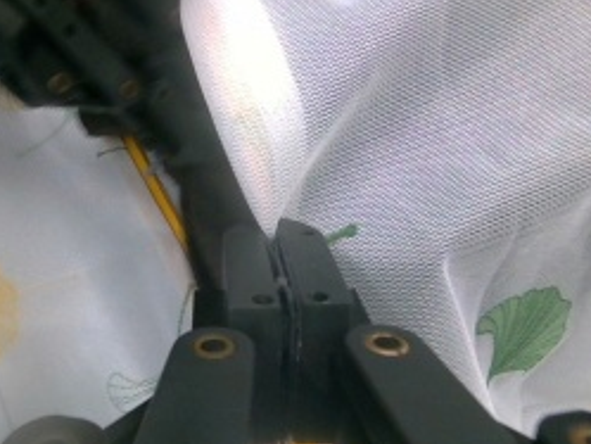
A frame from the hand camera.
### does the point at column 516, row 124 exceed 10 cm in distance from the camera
Yes.

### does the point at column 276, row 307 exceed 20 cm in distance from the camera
No.

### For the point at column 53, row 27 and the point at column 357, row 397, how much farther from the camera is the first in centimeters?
6.7

